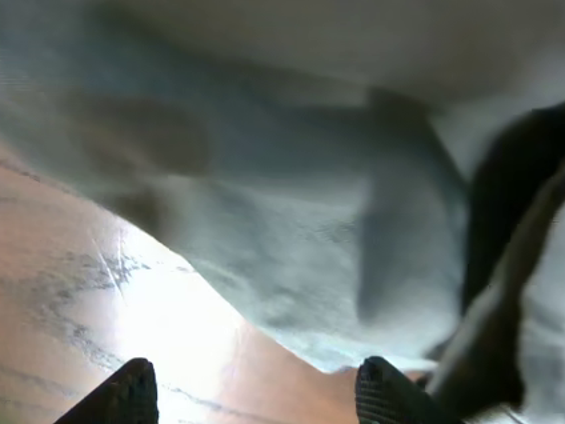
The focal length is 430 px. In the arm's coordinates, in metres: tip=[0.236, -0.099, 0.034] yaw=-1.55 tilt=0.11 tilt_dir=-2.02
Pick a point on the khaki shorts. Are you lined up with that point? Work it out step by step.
Khaki shorts: pixel (295, 214)
Where the gripper would land: (241, 263)
Error right in the picture ≈ 0.016 m
Error up in the picture ≈ 0.018 m
Picture right, in the arm's axes = (cos(yaw), sin(yaw)) = (cos(-1.55), sin(-1.55)) = (0.021, -1.000)
Picture up, in the arm's axes = (-sin(yaw), cos(yaw)) = (1.000, 0.021)
Move = error right * picture right + error up * picture up = 0.016 * (0.021, -1.000) + 0.018 * (1.000, 0.021) = (0.018, -0.016) m
New position = tip + move = (0.236, -0.099) + (0.018, -0.016) = (0.254, -0.115) m
Length of the move = sqrt(0.018^2 + (-0.016)^2) = 0.024 m
Lined up (within 0.02 m)? 0.024 >= 0.02, so no
